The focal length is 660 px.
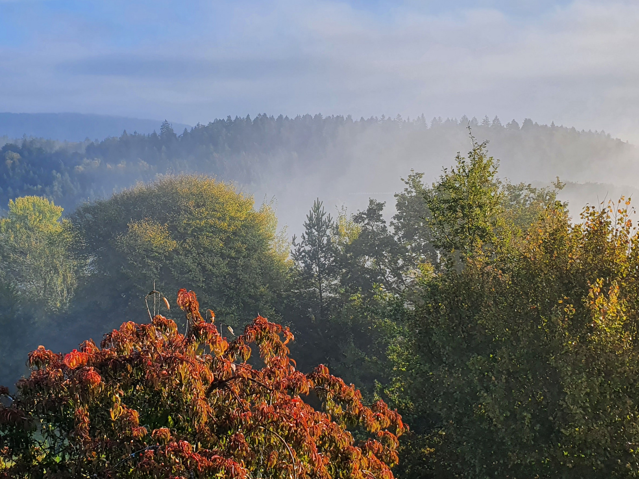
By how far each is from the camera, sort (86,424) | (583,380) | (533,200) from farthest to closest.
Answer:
(533,200), (583,380), (86,424)

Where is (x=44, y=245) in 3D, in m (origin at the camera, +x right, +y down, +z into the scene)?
(-27.39, 0.57, 63.72)

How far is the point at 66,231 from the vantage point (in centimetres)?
5596

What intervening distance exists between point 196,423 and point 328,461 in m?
1.51

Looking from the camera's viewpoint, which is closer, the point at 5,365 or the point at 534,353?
the point at 534,353

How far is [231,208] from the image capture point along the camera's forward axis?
143 ft

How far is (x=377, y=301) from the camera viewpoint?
33.6m

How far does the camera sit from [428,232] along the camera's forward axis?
1446 inches

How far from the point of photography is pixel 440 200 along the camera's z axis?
18257mm

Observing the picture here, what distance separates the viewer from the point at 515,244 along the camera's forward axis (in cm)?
1820

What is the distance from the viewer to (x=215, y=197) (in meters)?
45.1

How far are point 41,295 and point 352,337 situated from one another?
36.5 meters

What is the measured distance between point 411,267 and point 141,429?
31632 millimetres

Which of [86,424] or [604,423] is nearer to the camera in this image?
[86,424]

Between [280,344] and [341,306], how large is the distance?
96.9ft

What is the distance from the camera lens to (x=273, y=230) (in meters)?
50.5

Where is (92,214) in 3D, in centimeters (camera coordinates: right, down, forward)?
(-1718, -190, 4876)

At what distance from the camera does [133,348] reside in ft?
24.5

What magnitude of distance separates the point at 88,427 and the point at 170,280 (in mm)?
35670

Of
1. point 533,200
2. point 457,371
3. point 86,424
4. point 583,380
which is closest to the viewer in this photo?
point 86,424

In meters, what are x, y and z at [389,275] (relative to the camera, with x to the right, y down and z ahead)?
(3.99, 2.07, 38.94)

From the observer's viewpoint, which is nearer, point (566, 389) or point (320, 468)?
point (320, 468)

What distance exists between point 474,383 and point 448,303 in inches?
89.3
